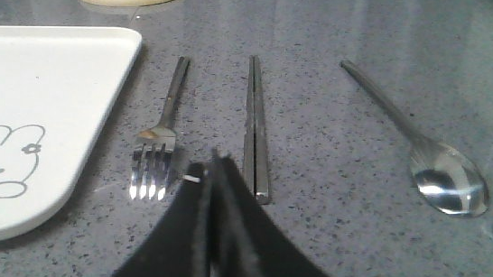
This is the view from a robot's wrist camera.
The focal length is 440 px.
[INFO] the spoon lateral position vs fingertips: Right by 12.4 cm.
[INFO] remaining fingertip advance to the fork near (154, 147): 13.0 cm.
[INFO] the plate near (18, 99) side-to-side offset from the gripper axis: Left by 14.4 cm.
[INFO] left/right shift for the fork near (154, 147): Left by 3.3 cm.
[INFO] camera range to the plate: 33.4 cm.
